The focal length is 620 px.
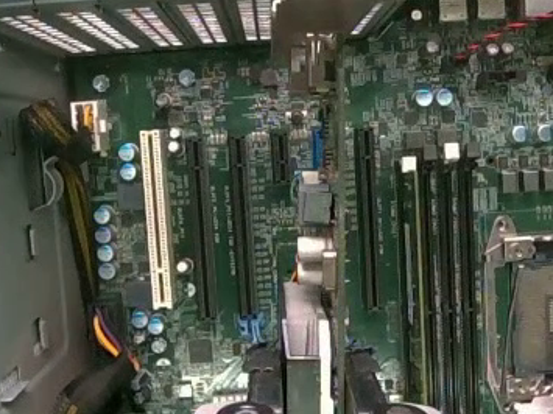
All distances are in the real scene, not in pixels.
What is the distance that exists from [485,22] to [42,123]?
0.207 meters

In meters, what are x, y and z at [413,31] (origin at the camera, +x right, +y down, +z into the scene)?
(0.067, -0.085, 0.296)

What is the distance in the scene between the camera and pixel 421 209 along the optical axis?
0.300m

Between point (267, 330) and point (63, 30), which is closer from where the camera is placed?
point (63, 30)

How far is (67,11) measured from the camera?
201mm

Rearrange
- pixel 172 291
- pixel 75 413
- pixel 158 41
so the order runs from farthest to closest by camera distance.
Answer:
pixel 172 291 > pixel 158 41 > pixel 75 413

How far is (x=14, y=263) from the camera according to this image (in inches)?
9.17

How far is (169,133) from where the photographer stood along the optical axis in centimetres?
29.6

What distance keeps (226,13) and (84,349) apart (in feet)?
0.598

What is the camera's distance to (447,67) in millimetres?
298

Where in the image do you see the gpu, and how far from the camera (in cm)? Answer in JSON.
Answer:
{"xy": [307, 344], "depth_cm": 14.2}

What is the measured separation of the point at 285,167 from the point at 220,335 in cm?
9.1

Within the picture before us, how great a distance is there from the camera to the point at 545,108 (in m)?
0.300

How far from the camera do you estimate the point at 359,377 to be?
135 millimetres

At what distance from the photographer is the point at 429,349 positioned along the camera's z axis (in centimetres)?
30.9

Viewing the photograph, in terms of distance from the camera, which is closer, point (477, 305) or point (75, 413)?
point (75, 413)

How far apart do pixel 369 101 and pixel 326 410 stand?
194 millimetres

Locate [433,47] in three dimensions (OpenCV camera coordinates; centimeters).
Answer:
(7.4, -7.5, 28.4)
